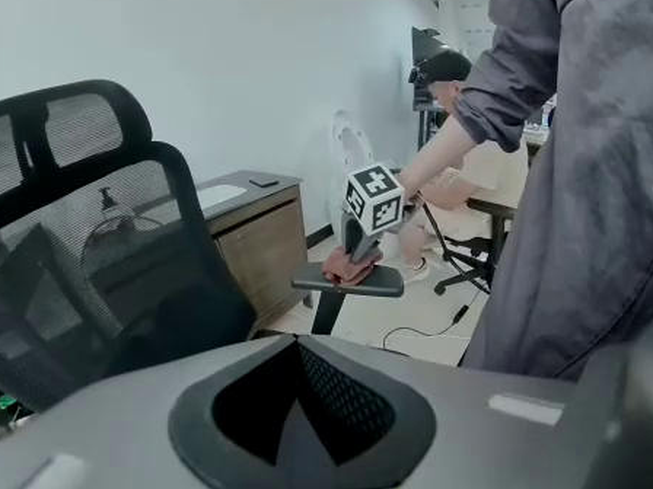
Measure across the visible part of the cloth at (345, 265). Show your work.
Physical size ≈ 10.2 cm
Edge pixels: (324, 265), (372, 267)
Size in pixels = √((372 - 324)² + (267 - 265)²) = 48 px
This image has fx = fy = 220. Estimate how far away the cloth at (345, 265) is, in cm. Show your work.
Depth = focal length × physical size / size in pixels = 220 × 10.2 / 48 = 46.8 cm
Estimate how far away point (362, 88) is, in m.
1.564
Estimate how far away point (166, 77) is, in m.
0.803
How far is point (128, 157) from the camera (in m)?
0.339
